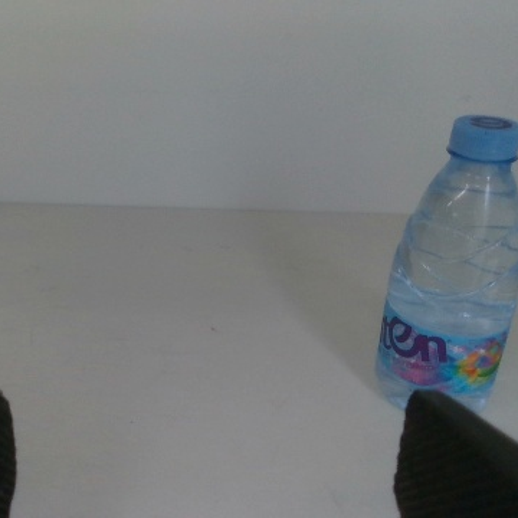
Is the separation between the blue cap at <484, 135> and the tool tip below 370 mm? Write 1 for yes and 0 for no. 1
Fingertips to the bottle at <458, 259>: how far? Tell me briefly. The bottle at <458, 259> lies roughly 24.7 cm from the fingertips.
